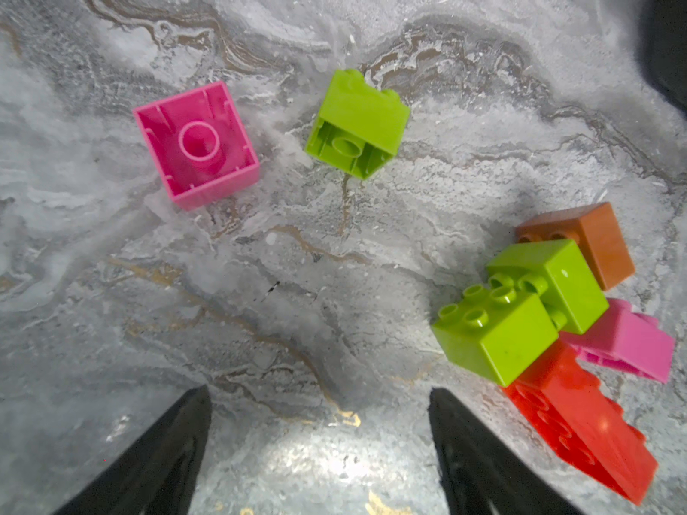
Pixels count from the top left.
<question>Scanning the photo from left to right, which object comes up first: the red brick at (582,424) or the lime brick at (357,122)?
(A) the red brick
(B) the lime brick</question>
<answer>B</answer>
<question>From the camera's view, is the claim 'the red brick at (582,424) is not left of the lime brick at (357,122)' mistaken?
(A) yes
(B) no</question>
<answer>B</answer>
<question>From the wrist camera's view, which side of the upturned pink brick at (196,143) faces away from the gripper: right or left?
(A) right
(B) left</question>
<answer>B</answer>
